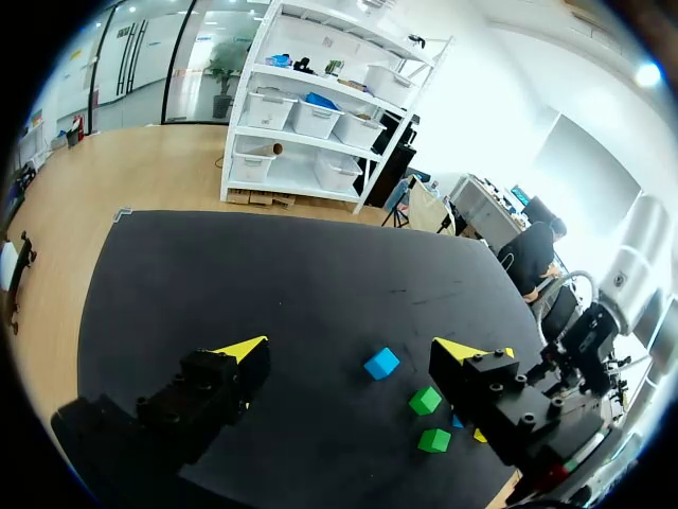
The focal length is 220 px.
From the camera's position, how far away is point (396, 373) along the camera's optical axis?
0.296 metres

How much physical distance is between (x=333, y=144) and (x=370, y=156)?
1.041 feet

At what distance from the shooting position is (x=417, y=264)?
503mm

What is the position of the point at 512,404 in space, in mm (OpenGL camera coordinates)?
(53, -47, -46)

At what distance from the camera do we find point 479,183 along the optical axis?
2429 mm

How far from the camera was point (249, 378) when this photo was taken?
0.080 metres

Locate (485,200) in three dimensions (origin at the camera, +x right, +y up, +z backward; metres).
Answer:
(2.076, 0.887, -2.857)

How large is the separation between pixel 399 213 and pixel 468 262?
1143 mm

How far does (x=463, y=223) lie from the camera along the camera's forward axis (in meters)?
2.512

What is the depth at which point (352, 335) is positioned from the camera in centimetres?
31.2

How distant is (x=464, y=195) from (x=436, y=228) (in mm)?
2117

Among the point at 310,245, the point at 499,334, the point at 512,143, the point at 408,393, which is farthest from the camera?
the point at 512,143

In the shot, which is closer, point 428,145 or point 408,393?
point 408,393

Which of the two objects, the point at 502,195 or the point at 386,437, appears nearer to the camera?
the point at 386,437

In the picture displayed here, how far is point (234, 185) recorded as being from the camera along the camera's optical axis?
1.366 metres

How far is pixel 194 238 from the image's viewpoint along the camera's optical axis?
300 millimetres

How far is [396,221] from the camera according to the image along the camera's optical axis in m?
1.744

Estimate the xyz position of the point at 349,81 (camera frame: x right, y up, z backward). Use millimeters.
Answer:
(0, 1186, -1140)

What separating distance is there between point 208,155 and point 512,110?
3811mm

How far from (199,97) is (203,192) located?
2.022m

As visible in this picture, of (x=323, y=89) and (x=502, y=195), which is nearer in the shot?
(x=323, y=89)

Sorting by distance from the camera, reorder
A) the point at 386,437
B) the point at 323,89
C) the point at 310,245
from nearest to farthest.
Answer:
the point at 386,437, the point at 310,245, the point at 323,89

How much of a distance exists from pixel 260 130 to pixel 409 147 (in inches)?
49.69
